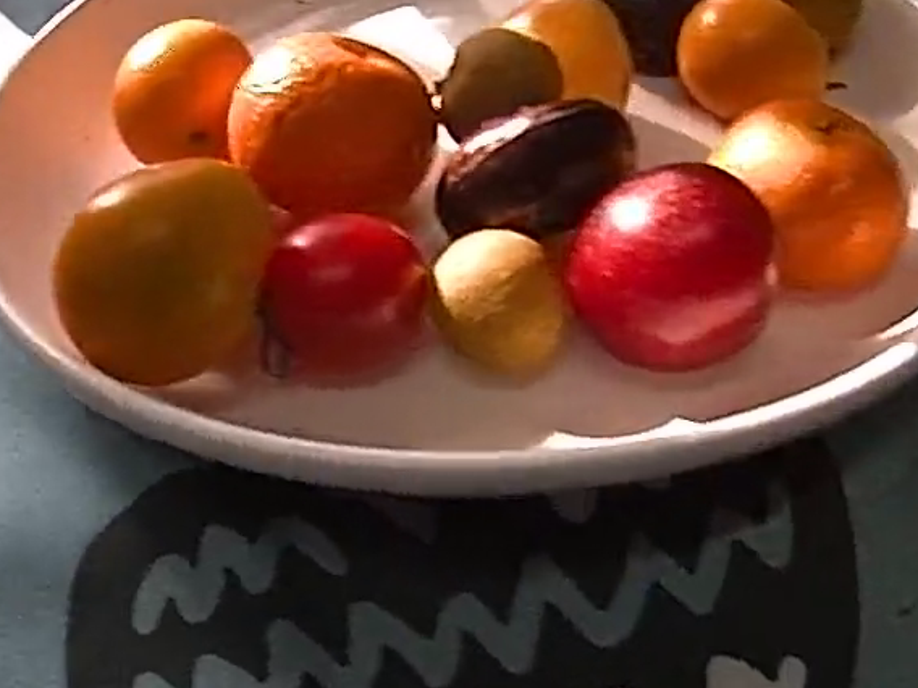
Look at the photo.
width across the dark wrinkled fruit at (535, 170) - 25 millimeters.
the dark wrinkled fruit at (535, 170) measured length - 39 millimeters.
